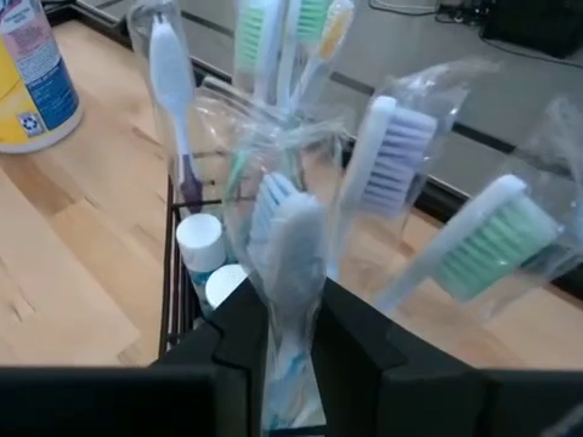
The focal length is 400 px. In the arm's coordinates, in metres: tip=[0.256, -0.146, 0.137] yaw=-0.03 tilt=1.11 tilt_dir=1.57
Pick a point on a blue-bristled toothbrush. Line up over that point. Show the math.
Blue-bristled toothbrush: at (396, 135)
Where the gripper would land: (287, 287)
Gap right in the image ~ 0.025 m
Gap up in the image ~ 0.015 m
Image right, in the arm's axes = (cos(yaw), sin(yaw)) = (cos(-0.03), sin(-0.03)) = (1.000, -0.030)
Image up, in the arm's axes = (-sin(yaw), cos(yaw)) = (0.030, 1.000)
Move = gap right * image right + gap up * image up = 0.025 * (1.000, -0.030) + 0.015 * (0.030, 1.000) = (0.025, 0.014) m
Goal = tip + move = (0.256, -0.146) + (0.025, 0.014) = (0.281, -0.132) m
Distance to move = sqrt(0.025**2 + 0.014**2) = 0.029 m
Lined up already (within 0.02 m)? 0.029 >= 0.02, so no
